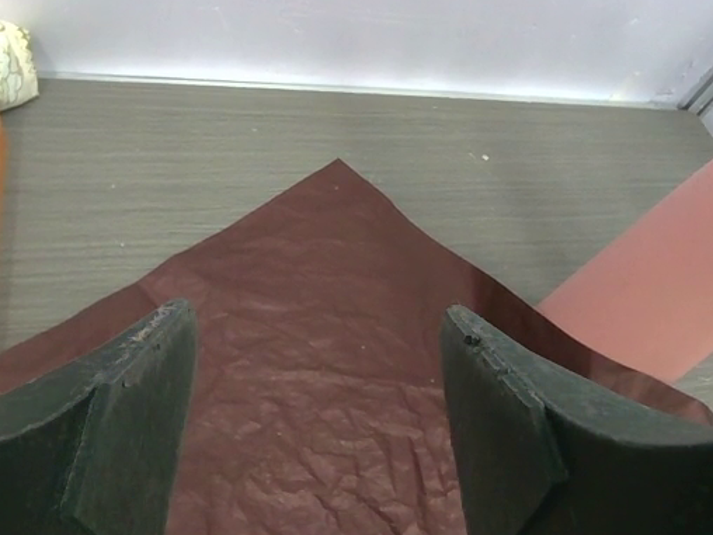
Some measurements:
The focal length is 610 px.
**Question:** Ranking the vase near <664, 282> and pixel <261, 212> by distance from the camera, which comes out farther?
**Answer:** Pixel <261, 212>.

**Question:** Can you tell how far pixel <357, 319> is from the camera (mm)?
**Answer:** Roughly 576 mm.

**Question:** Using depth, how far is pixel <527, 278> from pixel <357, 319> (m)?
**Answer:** Roughly 0.203 m.

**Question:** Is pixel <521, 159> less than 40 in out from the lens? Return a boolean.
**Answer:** True

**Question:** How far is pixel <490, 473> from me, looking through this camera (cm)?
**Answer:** Roughly 10.8 cm.

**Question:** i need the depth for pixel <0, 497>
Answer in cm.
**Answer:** Roughly 6.0 cm.

